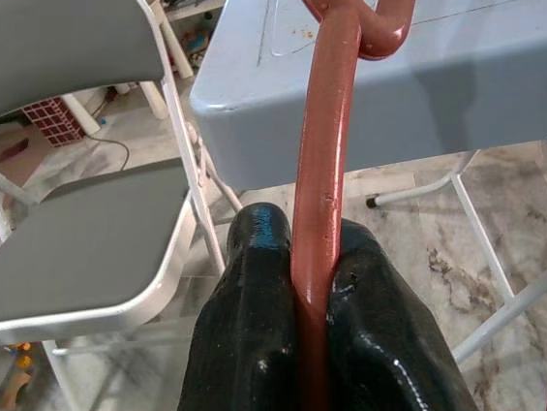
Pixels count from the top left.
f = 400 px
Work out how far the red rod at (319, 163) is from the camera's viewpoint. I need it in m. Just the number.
0.072
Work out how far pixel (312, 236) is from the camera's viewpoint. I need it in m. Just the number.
0.069
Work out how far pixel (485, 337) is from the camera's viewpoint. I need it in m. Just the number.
0.699
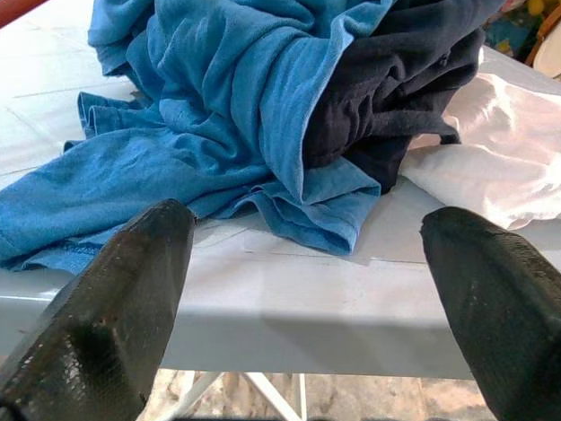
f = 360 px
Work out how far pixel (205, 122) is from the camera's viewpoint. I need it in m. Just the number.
0.186
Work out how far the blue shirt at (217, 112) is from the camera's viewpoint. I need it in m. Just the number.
0.187
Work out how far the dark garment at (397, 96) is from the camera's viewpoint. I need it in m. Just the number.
0.178
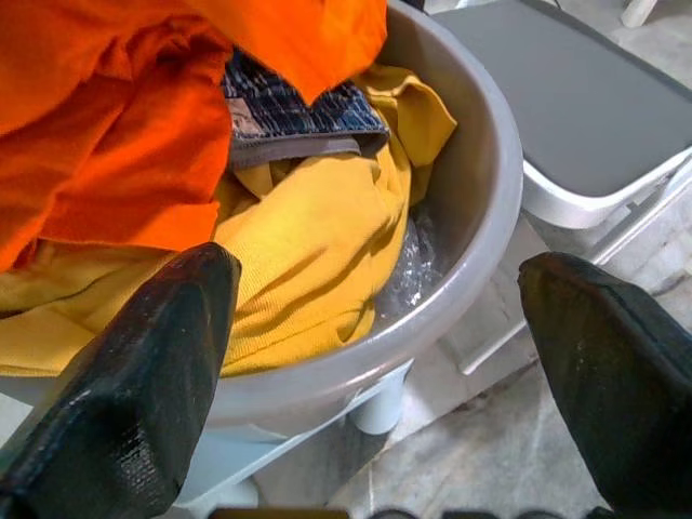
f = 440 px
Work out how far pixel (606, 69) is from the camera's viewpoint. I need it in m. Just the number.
0.631
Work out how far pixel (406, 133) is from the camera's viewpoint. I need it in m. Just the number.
0.319
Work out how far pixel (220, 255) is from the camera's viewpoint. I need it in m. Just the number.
0.095
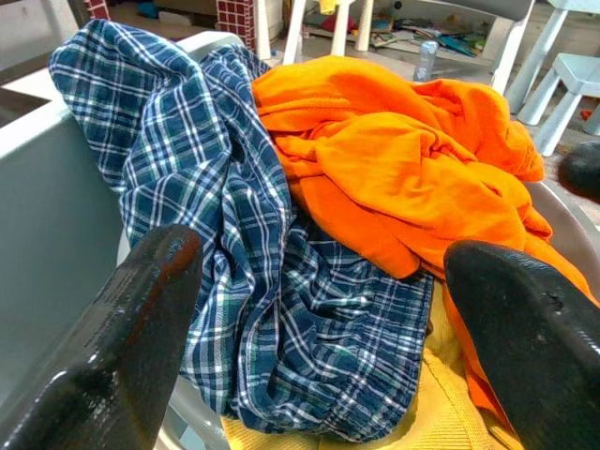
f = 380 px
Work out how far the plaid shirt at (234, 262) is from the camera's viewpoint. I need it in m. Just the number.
0.178
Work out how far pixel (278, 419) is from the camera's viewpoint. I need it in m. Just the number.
0.152
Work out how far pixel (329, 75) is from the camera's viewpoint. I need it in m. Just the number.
0.259
